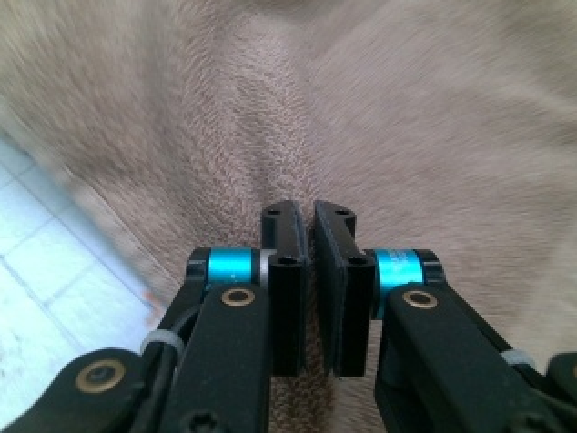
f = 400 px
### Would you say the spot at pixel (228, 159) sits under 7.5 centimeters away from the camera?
No

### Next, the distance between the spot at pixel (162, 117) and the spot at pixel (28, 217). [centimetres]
5.5 centimeters

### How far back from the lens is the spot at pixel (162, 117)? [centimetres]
12.4 centimeters

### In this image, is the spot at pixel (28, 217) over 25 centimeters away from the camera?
No

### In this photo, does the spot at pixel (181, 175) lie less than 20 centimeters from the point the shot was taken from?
Yes

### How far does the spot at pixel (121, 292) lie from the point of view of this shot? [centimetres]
11.2 centimeters

